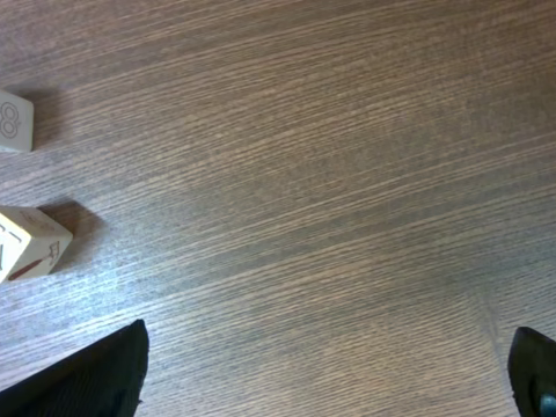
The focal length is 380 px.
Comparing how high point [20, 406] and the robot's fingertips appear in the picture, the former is lower.
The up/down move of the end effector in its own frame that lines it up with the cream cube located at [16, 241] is 2.1 centimeters down.
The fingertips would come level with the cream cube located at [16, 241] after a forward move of 8.8 centimeters.
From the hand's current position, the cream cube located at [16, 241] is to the left.
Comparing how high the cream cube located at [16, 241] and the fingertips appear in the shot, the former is higher.
